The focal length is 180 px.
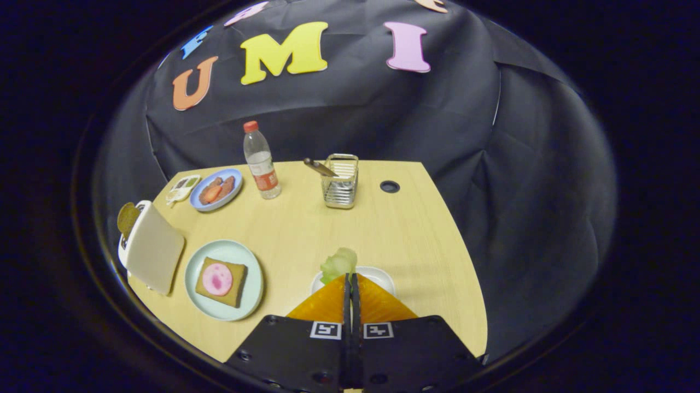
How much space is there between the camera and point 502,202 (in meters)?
0.547

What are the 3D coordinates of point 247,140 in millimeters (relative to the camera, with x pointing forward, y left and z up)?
(320, 242, 154)

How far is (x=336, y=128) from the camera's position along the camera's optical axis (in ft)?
2.107

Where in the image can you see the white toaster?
(152,254)

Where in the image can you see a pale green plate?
(197, 297)

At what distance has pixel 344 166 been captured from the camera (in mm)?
433

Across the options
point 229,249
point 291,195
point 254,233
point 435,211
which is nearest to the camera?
point 229,249

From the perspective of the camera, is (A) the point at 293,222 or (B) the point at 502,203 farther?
(B) the point at 502,203

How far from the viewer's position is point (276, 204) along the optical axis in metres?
0.430

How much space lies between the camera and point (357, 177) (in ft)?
1.432

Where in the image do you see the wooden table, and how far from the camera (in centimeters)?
[307, 229], 37.2 centimeters

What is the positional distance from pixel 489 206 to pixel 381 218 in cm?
60.1

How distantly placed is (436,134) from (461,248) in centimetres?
58.5

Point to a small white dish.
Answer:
(184, 188)

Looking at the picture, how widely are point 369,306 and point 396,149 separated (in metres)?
0.744

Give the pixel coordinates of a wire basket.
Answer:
(340,182)

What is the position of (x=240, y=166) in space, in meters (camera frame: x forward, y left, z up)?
(0.585, 0.457, 0.156)

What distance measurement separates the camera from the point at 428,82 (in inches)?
19.32

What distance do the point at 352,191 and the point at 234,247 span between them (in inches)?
12.03

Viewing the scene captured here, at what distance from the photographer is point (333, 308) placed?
0.085m

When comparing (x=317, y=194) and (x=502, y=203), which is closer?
(x=317, y=194)

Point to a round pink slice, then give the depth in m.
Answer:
[217,278], 0.216 m

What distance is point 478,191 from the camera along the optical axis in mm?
703
